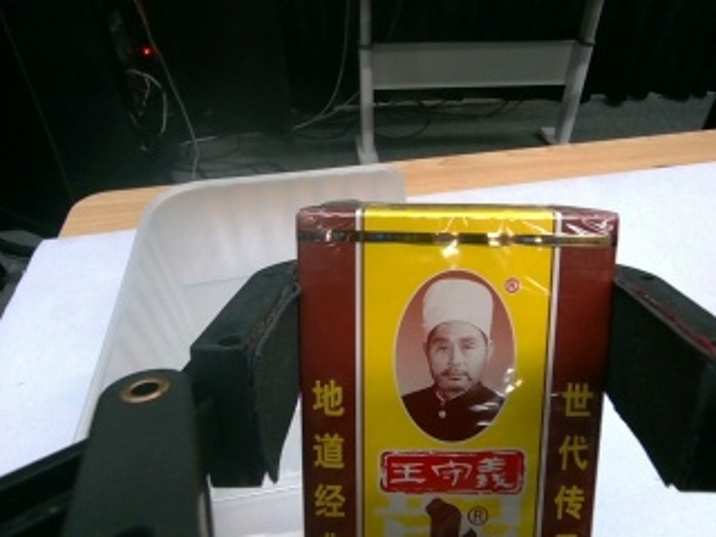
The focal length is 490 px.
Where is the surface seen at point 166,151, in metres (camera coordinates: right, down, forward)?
(-0.604, -0.373, 1.602)

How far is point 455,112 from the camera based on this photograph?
1.943 m

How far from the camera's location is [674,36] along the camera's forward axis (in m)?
1.855

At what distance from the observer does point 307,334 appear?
0.280 ft

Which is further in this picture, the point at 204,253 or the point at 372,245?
the point at 204,253

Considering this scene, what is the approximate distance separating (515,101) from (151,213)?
80.82 inches

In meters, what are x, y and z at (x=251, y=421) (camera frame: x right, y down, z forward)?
(-0.014, 0.021, 0.068)

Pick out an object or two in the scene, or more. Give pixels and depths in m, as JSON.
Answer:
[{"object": "container", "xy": [206, 236], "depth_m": 0.258}, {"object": "box", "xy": [457, 370], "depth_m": 0.082}]

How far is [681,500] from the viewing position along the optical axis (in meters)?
0.207

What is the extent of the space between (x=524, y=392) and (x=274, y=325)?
4.4 centimetres

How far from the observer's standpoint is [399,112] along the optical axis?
1.944 m

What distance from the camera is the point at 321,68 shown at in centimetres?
169.7

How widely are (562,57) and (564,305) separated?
1737 mm

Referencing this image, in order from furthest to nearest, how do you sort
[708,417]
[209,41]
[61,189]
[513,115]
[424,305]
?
[513,115], [209,41], [61,189], [424,305], [708,417]

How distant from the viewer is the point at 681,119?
75.41 inches

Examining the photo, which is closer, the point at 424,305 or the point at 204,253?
the point at 424,305

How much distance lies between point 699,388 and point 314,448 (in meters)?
0.061

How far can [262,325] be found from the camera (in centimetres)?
7.3
